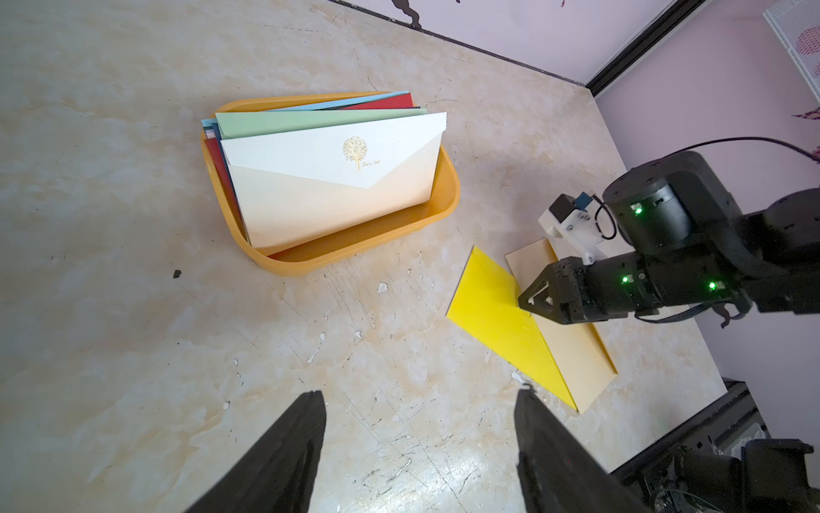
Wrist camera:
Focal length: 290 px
Which object is closer to the gripper's fingertips, the pale green envelope at pixel (237, 123) or the yellow envelope at pixel (485, 311)?
Answer:
the pale green envelope
Which vertical direction in the frame gets the yellow envelope at pixel (485, 311) over to the gold tree emblem at pixel (354, 148)?
Answer:
up
quick one: does the gold tree emblem at pixel (354, 148) move right or left to get to the yellow envelope at pixel (485, 311)?
Answer:
right
Looking at this image, if the gripper moves 0.5 m forward, will the fingertips travel beyond the gold tree emblem at pixel (354, 148)? Write 1 for yes and 0 for no.
Answer:
1
